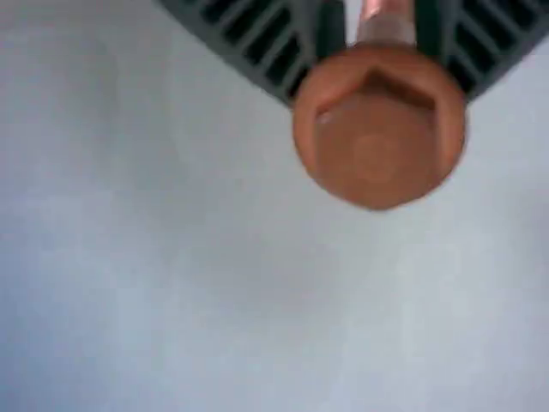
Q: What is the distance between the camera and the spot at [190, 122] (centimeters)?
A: 22.0
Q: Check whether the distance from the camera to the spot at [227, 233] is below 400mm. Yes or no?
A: yes
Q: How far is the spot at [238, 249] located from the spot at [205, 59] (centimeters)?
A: 10.9
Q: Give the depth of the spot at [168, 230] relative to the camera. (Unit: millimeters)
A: 228
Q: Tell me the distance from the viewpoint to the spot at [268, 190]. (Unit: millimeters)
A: 229
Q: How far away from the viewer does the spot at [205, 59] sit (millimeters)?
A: 215
